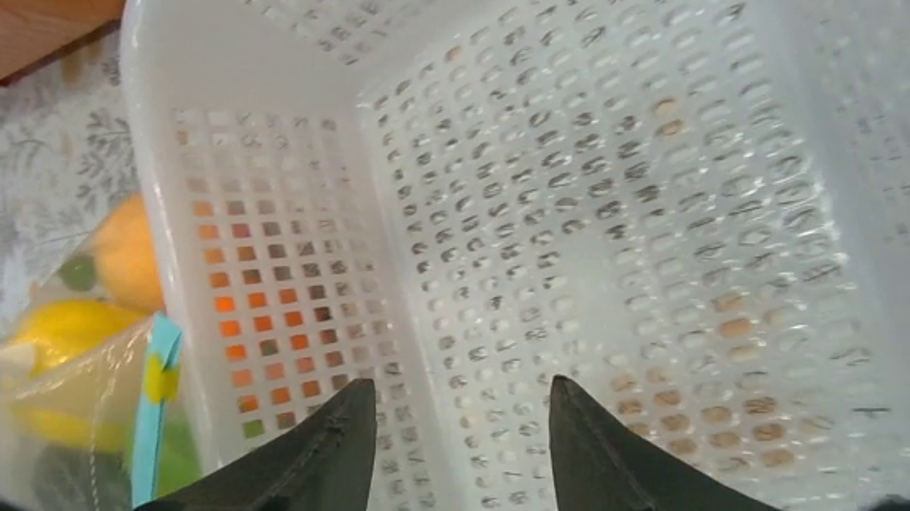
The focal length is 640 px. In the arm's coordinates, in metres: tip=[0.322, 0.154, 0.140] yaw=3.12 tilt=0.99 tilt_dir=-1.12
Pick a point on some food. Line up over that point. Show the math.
Food: pixel (124, 250)
Going straight down, the gripper lands at: (646, 350)
Gap right in the image ≈ -0.217 m
Gap up in the image ≈ 0.042 m
Image right, in the arm's axes = (cos(yaw), sin(yaw)) = (cos(3.12), sin(3.12)) = (-1.000, 0.022)
Image up, in the arm's axes = (-sin(yaw), cos(yaw)) = (-0.022, -1.000)
Move = gap right * image right + gap up * image up = -0.217 * (-1.000, 0.022) + 0.042 * (-0.022, -1.000) = (0.216, -0.047) m
Target = tip + move = (0.322, 0.154) + (0.216, -0.047) = (0.538, 0.107) m
Distance to move = sqrt(0.216^2 + (-0.047)^2) = 0.221 m
Lined up before the move (within 0.02 m)? 0.221 >= 0.02, so no
